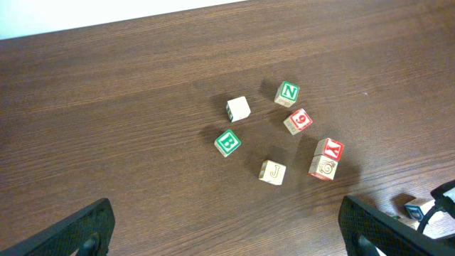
Compared with 2 inches, is the pale outlined cube @ column 272, row 170 wider? Answer yes or no.
no
Along the camera's axes, how far is it from the pale outlined cube @ column 272, row 170 to the pale block @ column 323, row 167 in each of left/right, up/down and forward/back? In inches, please.
right: 3.3, up: 0.1 and forward: 0.4
